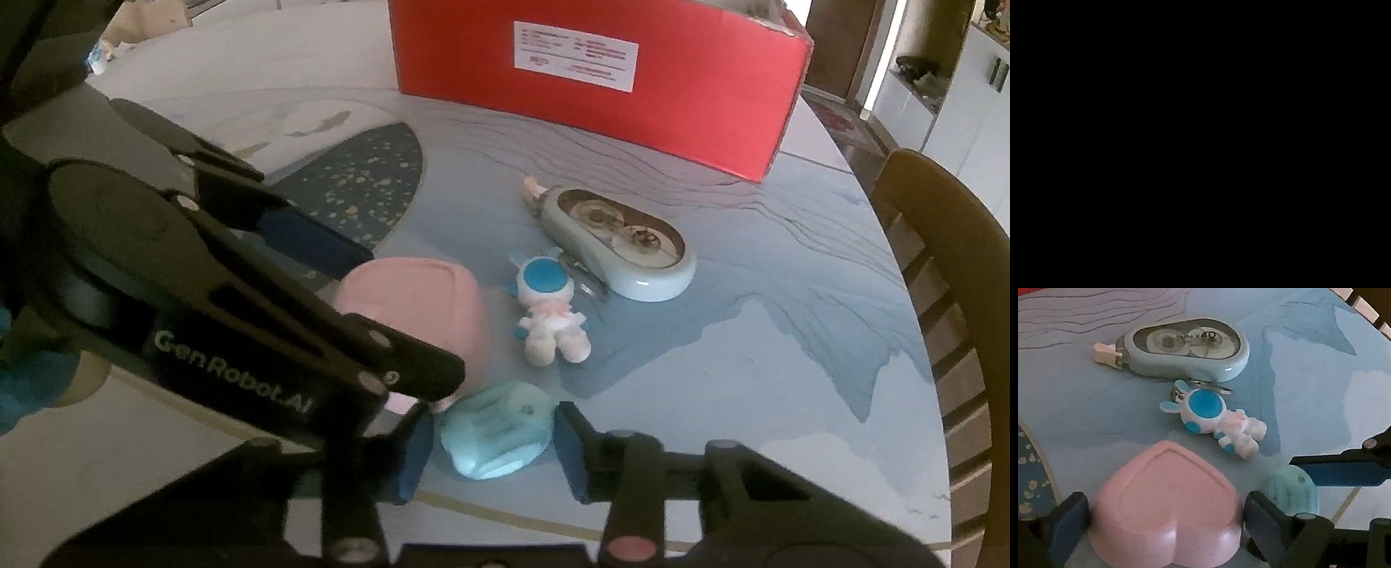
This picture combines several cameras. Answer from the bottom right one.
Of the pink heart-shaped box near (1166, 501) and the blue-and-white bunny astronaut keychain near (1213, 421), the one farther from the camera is the blue-and-white bunny astronaut keychain.
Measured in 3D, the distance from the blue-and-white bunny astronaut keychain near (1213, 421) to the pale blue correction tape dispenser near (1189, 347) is 5.7 cm.
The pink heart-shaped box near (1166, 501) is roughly 6.4 cm across.
